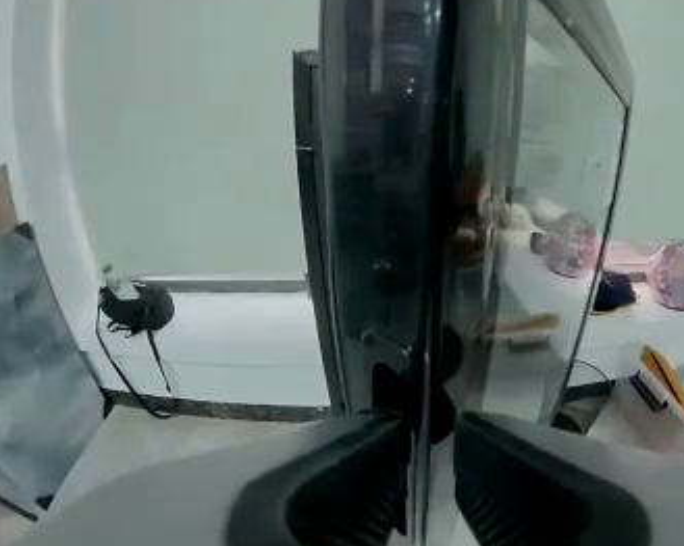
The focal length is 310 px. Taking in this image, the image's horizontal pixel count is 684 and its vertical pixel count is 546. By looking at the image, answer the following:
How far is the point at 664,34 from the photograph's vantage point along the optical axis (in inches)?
19.82

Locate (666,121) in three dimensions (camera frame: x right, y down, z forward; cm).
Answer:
(106.3, -53.7, 62.6)

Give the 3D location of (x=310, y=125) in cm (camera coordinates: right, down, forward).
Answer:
(-3.8, -15.4, 31.8)

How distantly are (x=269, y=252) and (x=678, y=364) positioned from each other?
1.679m

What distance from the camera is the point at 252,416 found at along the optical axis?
111.5 cm

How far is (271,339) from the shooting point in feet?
3.327

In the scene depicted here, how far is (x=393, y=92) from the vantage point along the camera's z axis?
3.13 inches

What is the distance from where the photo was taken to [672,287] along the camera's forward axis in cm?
72.7

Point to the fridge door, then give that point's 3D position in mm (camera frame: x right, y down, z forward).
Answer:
[391, 90], at (12, -51, 80)

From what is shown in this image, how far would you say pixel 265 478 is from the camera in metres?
0.072

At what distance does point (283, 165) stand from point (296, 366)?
607mm

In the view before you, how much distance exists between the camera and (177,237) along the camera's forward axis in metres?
1.093

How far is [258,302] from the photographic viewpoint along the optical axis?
1.166 meters

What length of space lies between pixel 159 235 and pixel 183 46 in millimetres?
616

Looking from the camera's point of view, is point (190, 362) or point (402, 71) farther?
point (190, 362)

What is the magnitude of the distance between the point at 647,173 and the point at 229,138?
1.392 metres

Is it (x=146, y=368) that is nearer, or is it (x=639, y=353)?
(x=639, y=353)

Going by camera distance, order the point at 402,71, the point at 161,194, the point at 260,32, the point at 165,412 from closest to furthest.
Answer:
the point at 402,71, the point at 260,32, the point at 161,194, the point at 165,412
